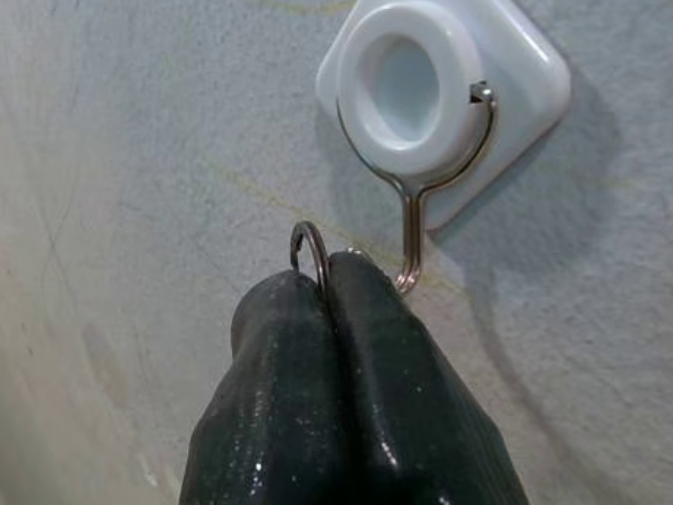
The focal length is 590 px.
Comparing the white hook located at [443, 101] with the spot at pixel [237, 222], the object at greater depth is the spot at pixel [237, 222].
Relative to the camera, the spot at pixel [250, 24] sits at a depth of 14.6 cm.
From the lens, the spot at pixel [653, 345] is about 9.9 cm away.
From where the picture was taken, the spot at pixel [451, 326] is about 13.0 cm away.
